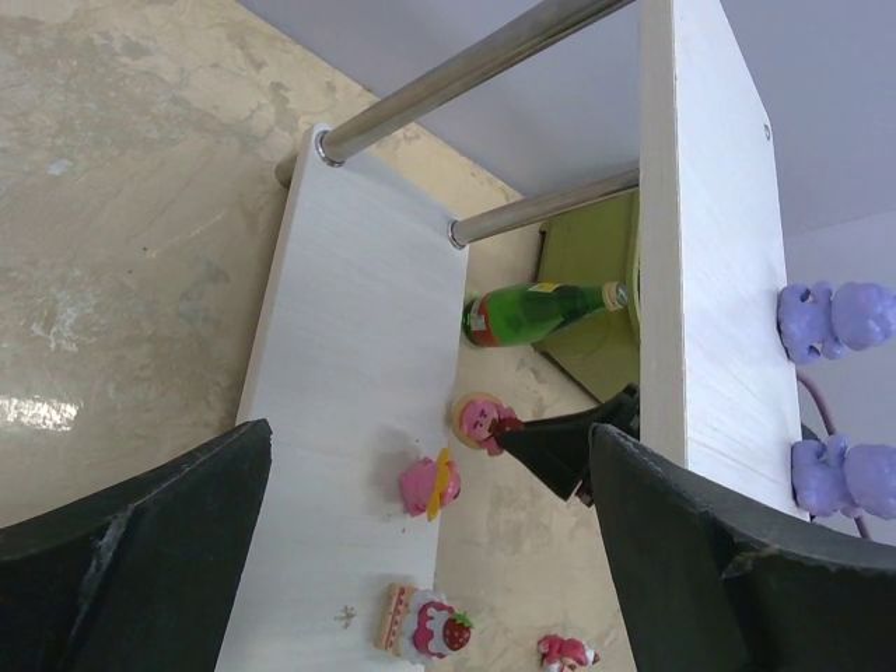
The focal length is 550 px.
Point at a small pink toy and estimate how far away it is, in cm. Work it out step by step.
Pixel: (577, 650)
Edge pixels: (541, 653), (595, 653)
Apparent size = 595 - 541 = 54 px
True size ≈ 6.6 cm
Depth = focal length * true size / apparent size = 550 * 6.6 / 54 = 67.2 cm
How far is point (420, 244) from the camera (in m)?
0.51
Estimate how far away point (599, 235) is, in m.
0.69
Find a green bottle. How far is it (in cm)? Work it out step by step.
Pixel: (514, 315)
Edge pixels: (541, 282), (547, 335)
Apparent size = sqrt((547 - 541)^2 + (335 - 282)^2) = 53 px
True size ≈ 5.8 cm
Depth = focal length * true size / apparent size = 550 * 5.8 / 53 = 60.2 cm
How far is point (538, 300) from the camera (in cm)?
58.5
